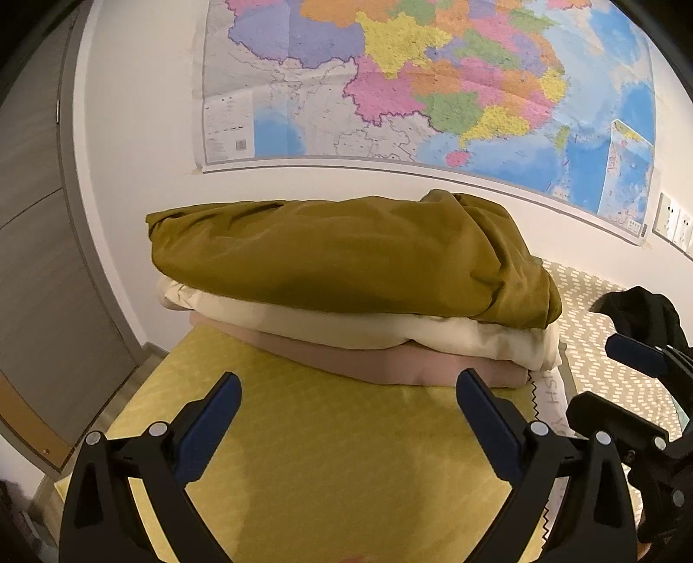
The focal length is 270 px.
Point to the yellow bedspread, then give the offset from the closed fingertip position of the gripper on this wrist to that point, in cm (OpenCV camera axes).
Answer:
(325,454), offset (-1.4, 8.3, 4.4)

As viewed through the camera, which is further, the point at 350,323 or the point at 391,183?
the point at 391,183

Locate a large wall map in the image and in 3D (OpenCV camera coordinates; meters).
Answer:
(433, 86), at (0.129, -0.306, 0.282)

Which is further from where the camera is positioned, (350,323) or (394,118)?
(394,118)

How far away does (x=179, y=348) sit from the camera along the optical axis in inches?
9.98

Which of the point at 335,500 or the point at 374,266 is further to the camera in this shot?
the point at 374,266

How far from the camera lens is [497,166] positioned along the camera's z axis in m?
0.321

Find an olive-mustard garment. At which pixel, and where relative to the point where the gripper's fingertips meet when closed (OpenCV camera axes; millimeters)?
(346, 255), offset (2, -68, 82)

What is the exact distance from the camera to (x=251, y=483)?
149 mm

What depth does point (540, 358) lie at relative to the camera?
204 mm

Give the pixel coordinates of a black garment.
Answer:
(641, 307)

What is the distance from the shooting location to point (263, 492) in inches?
5.72

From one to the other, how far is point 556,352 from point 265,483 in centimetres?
29.5

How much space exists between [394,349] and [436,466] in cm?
10.5

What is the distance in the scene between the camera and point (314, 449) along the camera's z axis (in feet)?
0.585

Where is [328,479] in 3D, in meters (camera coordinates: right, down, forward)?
(-0.011, 0.129, 0.158)

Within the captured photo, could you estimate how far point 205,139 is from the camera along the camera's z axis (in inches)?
16.65

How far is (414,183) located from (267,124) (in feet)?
0.905

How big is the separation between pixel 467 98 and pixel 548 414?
1.356 ft

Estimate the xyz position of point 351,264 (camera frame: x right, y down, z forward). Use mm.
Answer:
(5, -26, 208)

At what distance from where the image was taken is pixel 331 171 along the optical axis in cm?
41.0
